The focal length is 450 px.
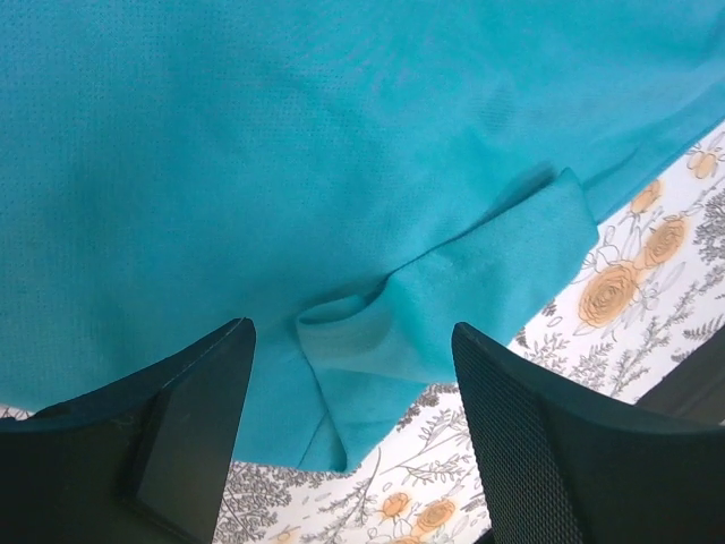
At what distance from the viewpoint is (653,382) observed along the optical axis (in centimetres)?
30.5

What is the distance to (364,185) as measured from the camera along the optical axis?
0.163 m

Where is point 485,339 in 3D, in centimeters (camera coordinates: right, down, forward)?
(3.6, 1.7, 12.2)

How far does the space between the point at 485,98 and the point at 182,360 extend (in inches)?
5.42

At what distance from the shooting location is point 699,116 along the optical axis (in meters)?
0.205

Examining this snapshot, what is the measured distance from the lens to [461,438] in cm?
25.8

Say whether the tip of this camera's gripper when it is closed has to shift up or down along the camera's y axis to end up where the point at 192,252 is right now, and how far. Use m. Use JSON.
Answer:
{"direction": "up", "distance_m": 0.026}

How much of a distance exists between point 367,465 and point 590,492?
19.5 cm

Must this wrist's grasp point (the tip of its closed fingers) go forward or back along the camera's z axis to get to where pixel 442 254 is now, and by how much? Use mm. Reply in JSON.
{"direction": "forward", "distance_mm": 37}

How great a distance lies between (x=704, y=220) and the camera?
24.5cm

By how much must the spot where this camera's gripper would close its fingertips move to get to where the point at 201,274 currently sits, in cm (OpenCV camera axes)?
(-5.3, -1.8, 0.8)

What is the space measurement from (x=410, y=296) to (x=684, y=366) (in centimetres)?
25.2

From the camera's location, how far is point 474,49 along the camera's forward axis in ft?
0.507

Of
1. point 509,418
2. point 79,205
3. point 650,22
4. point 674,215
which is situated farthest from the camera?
point 674,215

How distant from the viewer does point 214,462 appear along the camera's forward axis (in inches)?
4.34

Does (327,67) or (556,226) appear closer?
(327,67)

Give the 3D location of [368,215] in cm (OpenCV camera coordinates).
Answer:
(0.6, -2.3, 16.9)

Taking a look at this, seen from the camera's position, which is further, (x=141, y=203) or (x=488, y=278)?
(x=488, y=278)

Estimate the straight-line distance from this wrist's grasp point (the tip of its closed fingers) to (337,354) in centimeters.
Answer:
4.0

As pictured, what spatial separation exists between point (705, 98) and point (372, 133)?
165mm

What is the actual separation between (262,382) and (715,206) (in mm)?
258

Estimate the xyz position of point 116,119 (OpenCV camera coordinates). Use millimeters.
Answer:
(-68, -45, 127)

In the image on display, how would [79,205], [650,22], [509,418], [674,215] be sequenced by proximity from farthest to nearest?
[674,215] → [650,22] → [79,205] → [509,418]

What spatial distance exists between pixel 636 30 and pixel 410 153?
104 millimetres

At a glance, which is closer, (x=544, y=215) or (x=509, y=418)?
(x=509, y=418)

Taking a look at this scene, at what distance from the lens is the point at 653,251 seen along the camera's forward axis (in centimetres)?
24.1

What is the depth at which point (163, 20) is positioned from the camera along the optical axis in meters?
0.121
